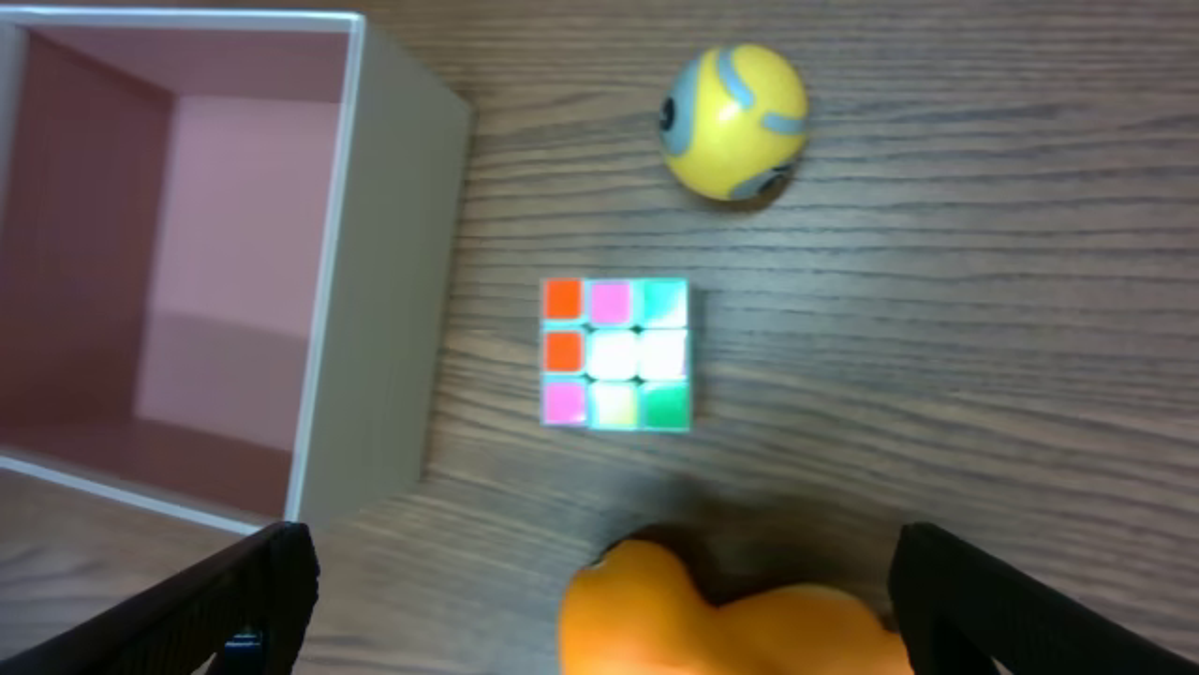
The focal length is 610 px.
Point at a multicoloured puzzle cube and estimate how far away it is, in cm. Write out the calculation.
Position in the image: (613, 319)
Endpoints: (542, 354), (690, 354)
Size in the image = 690 - 542 = 148 px
Real size ≈ 5.5 cm
Depth = focal length × real size / size in the image = 610 × 5.5 / 148 = 22.7 cm
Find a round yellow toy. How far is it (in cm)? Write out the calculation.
Position in the image: (735, 109)
Endpoints: (733, 47), (733, 199)
Size in the image = 199 - 47 = 152 px
Real size ≈ 5.4 cm
Depth = focal length × real size / size in the image = 610 × 5.4 / 152 = 21.7 cm
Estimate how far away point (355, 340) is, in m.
0.234
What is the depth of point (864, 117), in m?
0.255
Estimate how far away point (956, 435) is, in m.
0.244
